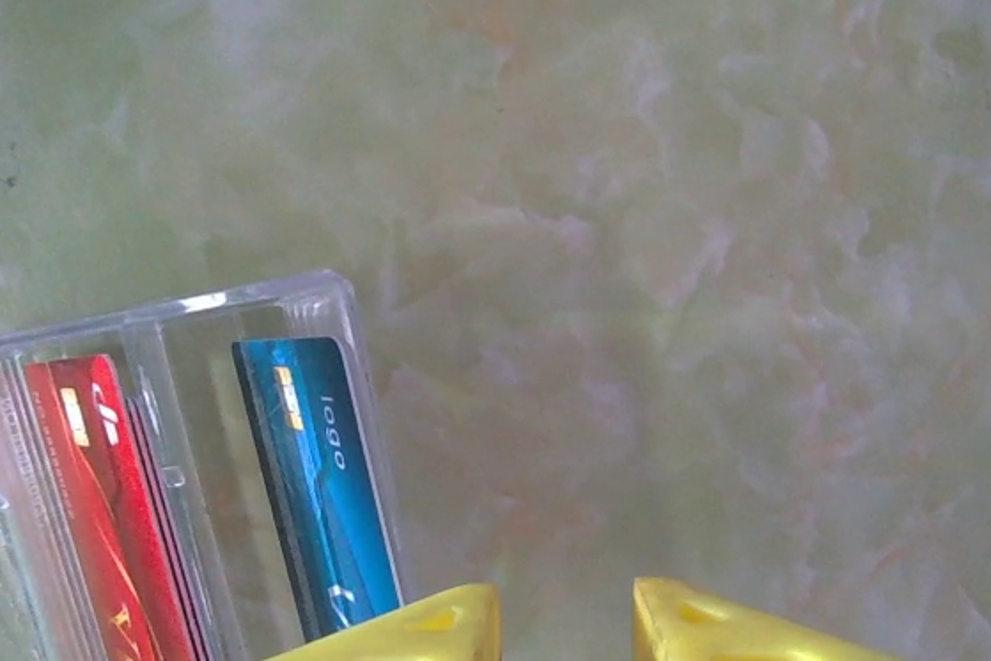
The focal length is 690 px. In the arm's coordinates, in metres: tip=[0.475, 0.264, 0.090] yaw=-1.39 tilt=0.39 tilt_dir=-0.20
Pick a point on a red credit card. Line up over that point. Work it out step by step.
Red credit card: at (78, 404)
Going straight down, the gripper lands at: (517, 475)
Offset right in the image ≈ -0.080 m
Offset up in the image ≈ 0.026 m
Image right, in the arm's axes = (cos(yaw), sin(yaw)) = (cos(-1.39), sin(-1.39)) = (0.180, -0.984)
Image up, in the arm's axes = (-sin(yaw), cos(yaw)) = (0.984, 0.180)
Move = offset right * image right + offset up * image up = -0.080 * (0.180, -0.984) + 0.026 * (0.984, 0.180) = (0.011, 0.083) m
Goal = tip + move = (0.475, 0.264) + (0.011, 0.083) = (0.486, 0.347) m
Length of the move = sqrt(0.011^2 + 0.083^2) = 0.084 m
Lined up to begin with (within 0.02 m)? 0.084 >= 0.02, so no
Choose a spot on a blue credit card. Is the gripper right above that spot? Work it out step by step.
Blue credit card: at (295, 378)
Going straight down, the gripper lands at: (517, 475)
Offset right in the image ≈ -0.040 m
Offset up in the image ≈ 0.031 m
Image right, in the arm's axes = (cos(yaw), sin(yaw)) = (cos(-1.39), sin(-1.39)) = (0.180, -0.984)
Image up, in the arm's axes = (-sin(yaw), cos(yaw)) = (0.984, 0.180)
Move = offset right * image right + offset up * image up = -0.040 * (0.180, -0.984) + 0.031 * (0.984, 0.180) = (0.023, 0.045) m
Goal = tip + move = (0.475, 0.264) + (0.023, 0.045) = (0.498, 0.309) m
Length of the move = sqrt(0.023^2 + 0.045^2) = 0.051 m
Lined up (within 0.02 m)? 0.051 >= 0.02, so no
